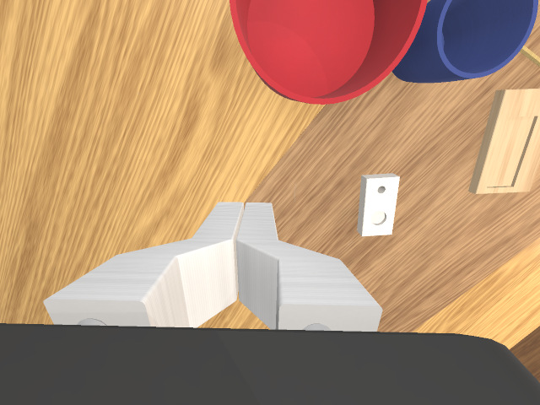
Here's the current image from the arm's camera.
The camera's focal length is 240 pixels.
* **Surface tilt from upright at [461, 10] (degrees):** 5
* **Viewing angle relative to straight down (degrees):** 21
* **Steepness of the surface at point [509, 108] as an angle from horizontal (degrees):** 0
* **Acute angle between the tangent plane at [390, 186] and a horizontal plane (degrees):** 0
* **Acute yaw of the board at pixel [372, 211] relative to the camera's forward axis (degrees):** 0
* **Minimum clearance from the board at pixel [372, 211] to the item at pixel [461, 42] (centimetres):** 8
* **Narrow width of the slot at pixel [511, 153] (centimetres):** 3
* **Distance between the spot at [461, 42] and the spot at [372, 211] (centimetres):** 15
